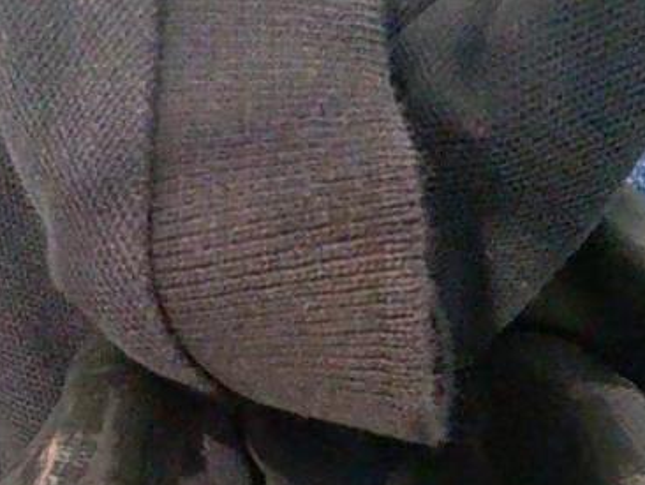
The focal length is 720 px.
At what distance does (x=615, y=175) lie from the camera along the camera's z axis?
7.2 cm

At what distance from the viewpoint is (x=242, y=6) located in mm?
66

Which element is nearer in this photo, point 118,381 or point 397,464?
point 118,381

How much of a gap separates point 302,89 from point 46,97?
24 mm

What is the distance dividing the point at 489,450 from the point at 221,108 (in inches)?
2.27

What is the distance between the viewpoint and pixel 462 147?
0.227ft

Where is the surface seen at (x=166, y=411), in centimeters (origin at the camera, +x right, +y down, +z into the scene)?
(-1.7, 1.8, 7.5)

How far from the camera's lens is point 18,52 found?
0.224ft

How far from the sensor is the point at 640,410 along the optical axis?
0.072m

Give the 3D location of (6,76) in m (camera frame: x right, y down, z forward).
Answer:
(-0.031, -0.016, 0.069)

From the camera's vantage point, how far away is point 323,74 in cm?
6.4

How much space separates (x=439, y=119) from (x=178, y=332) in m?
0.032

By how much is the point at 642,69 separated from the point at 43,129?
2.17 inches

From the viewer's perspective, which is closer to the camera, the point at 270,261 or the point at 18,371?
the point at 270,261

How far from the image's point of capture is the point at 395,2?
7.1cm

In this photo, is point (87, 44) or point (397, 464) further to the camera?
point (397, 464)

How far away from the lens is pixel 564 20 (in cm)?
6.5

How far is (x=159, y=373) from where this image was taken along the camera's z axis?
71 mm

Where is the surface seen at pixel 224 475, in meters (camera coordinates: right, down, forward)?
(-0.013, 0.032, 0.096)

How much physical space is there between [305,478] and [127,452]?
3.8 cm

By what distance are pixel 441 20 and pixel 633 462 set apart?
4.4 cm
